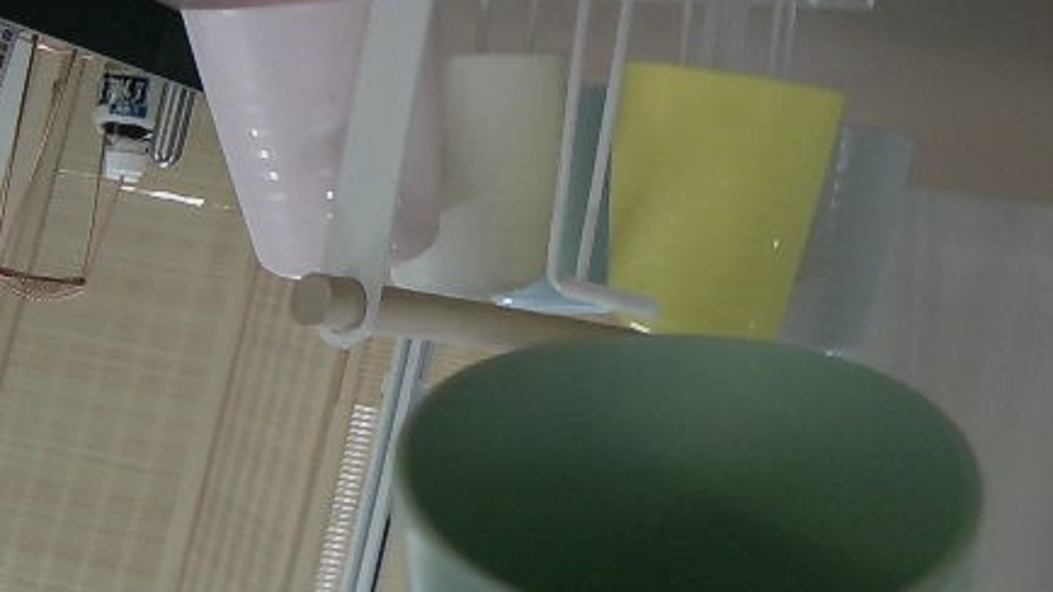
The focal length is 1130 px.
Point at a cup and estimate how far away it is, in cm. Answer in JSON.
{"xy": [675, 532], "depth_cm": 19.0}
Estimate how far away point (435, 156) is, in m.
0.351
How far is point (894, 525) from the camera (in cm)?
16.6
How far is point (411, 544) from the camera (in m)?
0.147
